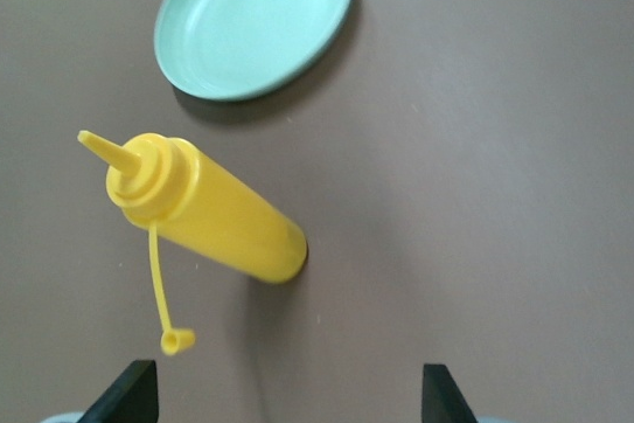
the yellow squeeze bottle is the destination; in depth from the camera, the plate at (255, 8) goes closer
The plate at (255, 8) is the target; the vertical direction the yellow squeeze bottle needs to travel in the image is up.
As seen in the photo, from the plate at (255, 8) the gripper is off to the right.
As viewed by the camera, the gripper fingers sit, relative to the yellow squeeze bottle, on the right.
